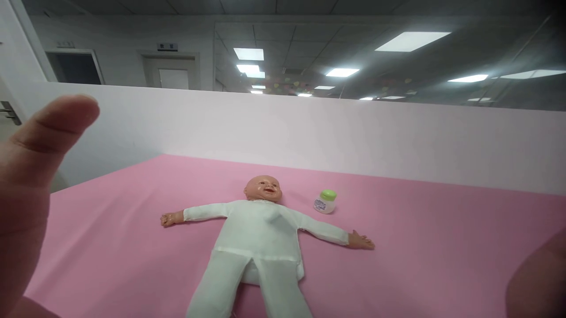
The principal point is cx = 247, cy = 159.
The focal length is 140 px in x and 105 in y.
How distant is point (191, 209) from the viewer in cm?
36.0

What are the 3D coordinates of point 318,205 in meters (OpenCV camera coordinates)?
(0.224, 0.194, 0.433)

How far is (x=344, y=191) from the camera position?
594 mm

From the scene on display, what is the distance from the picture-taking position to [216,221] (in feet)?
1.21

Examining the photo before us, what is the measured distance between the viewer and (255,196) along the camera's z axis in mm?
391

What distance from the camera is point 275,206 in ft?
1.19

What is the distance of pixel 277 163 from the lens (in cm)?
121.7

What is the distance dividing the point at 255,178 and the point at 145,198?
36.4 cm

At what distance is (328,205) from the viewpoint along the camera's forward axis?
41.7cm

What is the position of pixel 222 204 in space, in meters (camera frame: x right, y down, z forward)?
(-0.072, 0.172, 0.388)

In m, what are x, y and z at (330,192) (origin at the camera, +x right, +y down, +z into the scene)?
(0.253, 0.138, 0.418)

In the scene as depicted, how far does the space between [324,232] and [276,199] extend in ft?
0.47

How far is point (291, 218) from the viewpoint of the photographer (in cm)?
34.0

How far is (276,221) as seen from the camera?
31.9 centimetres

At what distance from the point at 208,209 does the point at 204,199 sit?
0.10m
